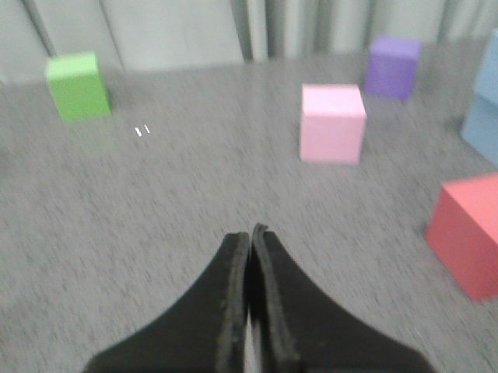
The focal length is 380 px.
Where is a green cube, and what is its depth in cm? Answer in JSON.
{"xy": [76, 86], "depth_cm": 48.5}
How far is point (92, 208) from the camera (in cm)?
37.4
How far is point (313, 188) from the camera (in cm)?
38.8
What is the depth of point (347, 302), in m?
0.28
